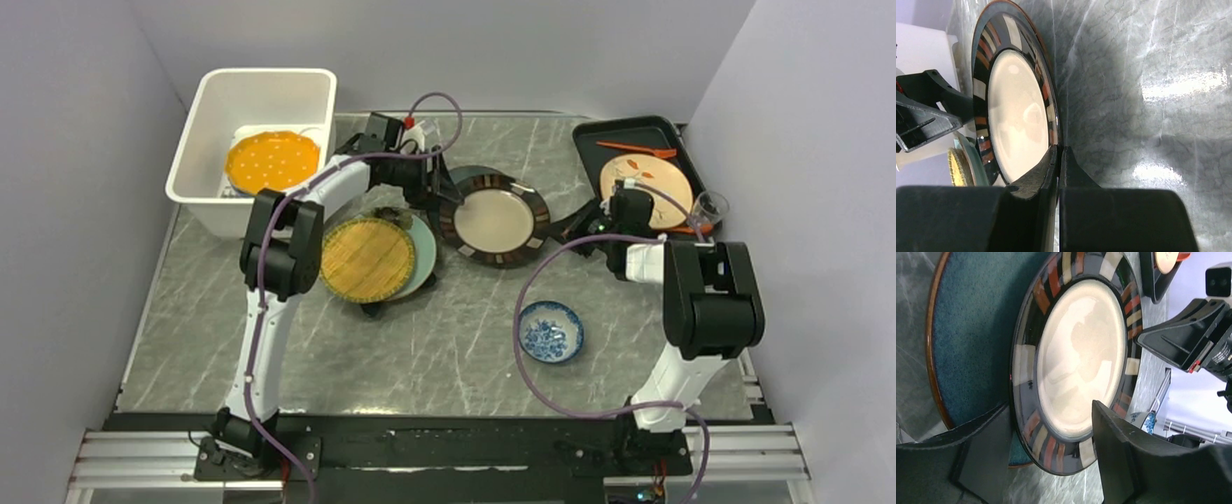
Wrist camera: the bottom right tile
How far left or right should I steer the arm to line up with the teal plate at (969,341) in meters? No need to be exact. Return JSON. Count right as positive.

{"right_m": -0.05}

